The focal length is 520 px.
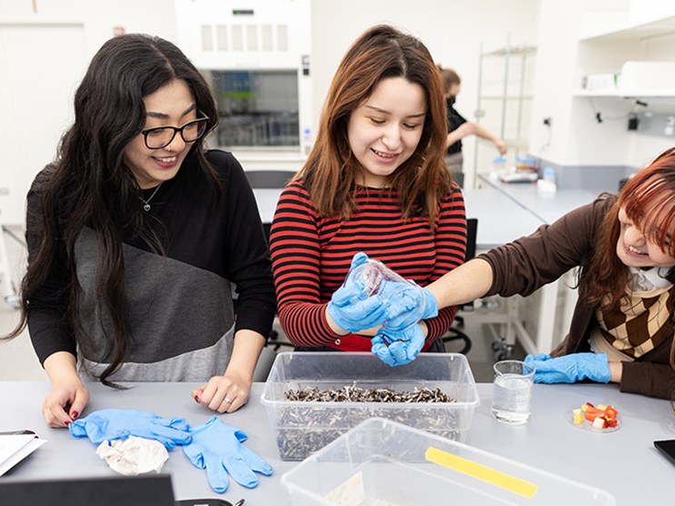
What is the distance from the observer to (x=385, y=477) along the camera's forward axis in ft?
2.52

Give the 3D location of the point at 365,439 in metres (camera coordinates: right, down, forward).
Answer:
(0.04, 0.28, 0.78)

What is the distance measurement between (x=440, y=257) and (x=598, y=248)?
336mm

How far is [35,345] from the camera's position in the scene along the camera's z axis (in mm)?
1109

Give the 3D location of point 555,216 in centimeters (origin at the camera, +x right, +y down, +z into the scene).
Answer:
(109, -18, 250)

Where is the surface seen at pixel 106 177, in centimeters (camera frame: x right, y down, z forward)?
(-47, -15, 109)

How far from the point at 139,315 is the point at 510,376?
807mm

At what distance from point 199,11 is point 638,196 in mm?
4194

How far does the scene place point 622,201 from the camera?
957 millimetres

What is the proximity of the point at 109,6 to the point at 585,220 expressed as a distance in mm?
4942

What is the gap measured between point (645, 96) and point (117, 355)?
7.43ft

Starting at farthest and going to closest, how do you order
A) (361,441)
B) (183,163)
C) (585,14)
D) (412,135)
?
(585,14), (183,163), (412,135), (361,441)

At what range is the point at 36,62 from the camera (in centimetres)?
501

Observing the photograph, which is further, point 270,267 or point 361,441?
point 270,267

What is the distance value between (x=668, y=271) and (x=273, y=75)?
4046 mm

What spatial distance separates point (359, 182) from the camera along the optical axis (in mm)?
1133

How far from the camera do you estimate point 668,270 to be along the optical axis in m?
1.02

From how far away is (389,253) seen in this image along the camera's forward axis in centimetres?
112

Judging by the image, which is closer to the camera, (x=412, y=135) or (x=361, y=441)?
(x=361, y=441)

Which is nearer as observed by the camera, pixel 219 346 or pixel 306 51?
pixel 219 346

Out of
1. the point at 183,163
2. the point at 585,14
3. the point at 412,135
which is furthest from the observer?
the point at 585,14

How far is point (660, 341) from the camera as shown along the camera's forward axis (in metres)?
1.03

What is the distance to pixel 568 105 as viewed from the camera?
10.4ft
